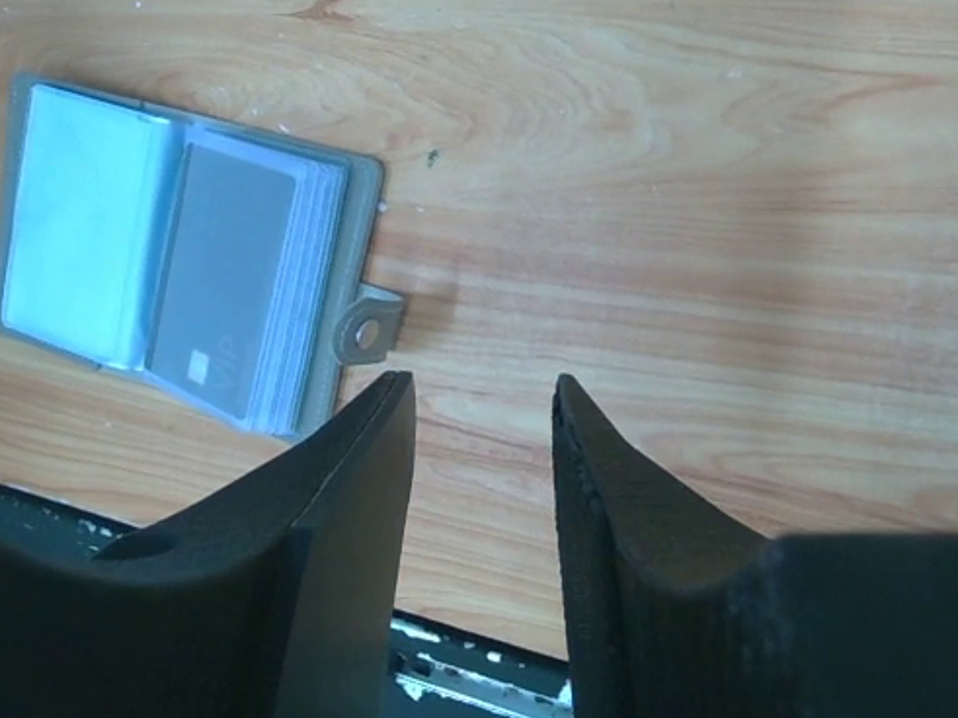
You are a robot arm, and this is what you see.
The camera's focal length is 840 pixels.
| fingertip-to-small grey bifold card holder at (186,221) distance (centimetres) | 18.7 |
